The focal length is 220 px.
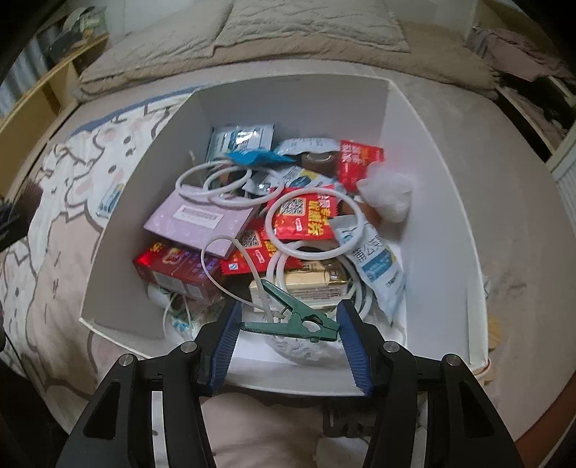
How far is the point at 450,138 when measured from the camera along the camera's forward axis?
1.160ft

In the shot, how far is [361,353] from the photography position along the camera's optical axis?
2.94 inches

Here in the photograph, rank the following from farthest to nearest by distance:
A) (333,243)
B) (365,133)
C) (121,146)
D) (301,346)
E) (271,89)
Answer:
(121,146) → (365,133) → (271,89) → (333,243) → (301,346)

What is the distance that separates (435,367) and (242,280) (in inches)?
5.62

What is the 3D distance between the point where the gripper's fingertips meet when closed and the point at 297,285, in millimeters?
29

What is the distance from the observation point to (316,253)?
15.8cm

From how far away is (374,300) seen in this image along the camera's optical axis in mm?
165

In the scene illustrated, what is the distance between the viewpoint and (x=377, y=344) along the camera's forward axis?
77mm

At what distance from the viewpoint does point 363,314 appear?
15.6 cm

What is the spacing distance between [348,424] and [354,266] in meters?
0.129

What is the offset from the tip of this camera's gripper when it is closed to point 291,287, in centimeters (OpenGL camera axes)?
(0.0, 0.8, -2.7)

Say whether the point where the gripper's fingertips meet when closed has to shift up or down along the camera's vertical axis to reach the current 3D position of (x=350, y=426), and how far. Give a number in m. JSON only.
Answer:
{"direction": "down", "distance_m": 0.105}

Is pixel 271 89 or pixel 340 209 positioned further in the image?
pixel 271 89

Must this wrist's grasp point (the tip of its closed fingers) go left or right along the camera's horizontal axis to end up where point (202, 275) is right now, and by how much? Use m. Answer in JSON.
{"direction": "left", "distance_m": 0.065}

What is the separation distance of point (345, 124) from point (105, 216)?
1.303ft

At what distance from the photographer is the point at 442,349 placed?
11.3 centimetres

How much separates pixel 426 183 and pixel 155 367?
216mm

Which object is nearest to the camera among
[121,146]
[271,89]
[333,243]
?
[333,243]

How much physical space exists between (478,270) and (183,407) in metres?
0.148

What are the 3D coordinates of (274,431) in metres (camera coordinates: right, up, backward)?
(-0.014, -0.167, -0.151)

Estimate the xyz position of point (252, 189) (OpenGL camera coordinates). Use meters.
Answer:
(-0.038, 0.060, -0.222)

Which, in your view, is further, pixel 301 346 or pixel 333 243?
pixel 333 243

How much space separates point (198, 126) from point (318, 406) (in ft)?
1.181

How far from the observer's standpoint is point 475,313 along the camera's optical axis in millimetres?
87

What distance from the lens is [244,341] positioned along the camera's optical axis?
19.6 cm

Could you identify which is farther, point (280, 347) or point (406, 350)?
point (280, 347)

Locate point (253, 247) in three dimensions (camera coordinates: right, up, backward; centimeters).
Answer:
(-2.9, 0.0, -17.8)
